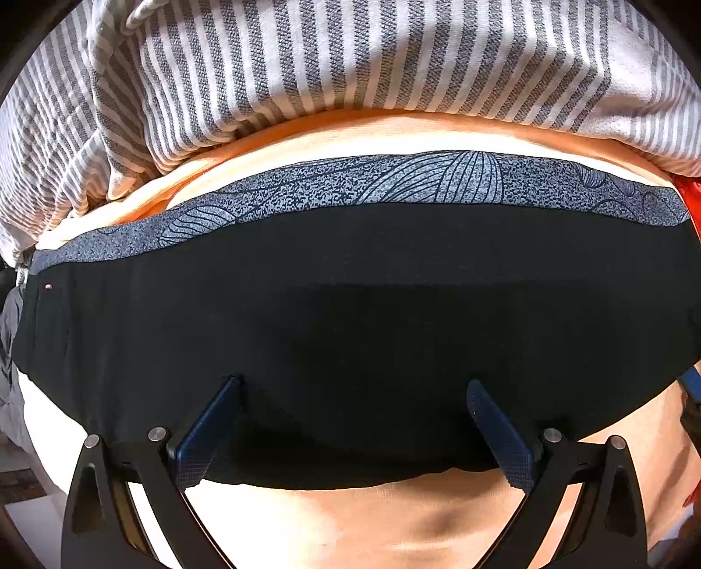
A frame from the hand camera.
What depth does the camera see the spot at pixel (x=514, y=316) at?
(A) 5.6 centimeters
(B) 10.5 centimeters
(B)
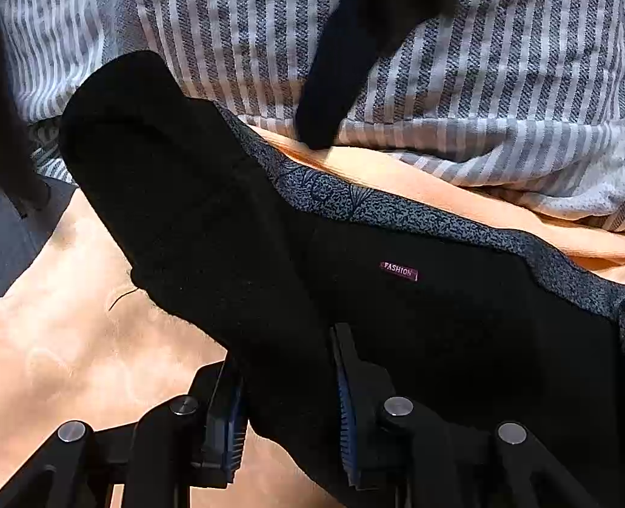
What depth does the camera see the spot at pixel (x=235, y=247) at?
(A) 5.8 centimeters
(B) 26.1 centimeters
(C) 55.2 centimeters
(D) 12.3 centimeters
(D)
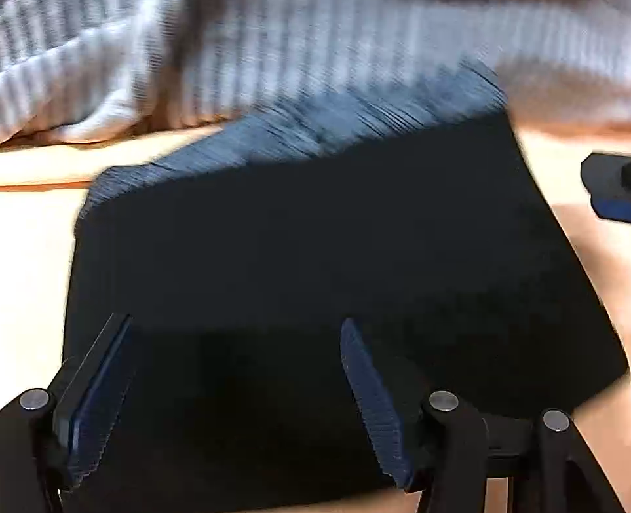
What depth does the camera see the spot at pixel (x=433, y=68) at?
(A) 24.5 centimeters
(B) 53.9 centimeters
(A)
